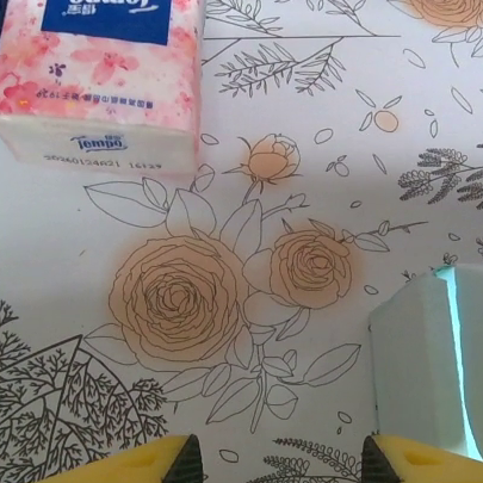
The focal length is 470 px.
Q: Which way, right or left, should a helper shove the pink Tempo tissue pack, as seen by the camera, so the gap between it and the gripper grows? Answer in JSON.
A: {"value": "left"}
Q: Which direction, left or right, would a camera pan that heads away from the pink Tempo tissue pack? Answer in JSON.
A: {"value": "right"}
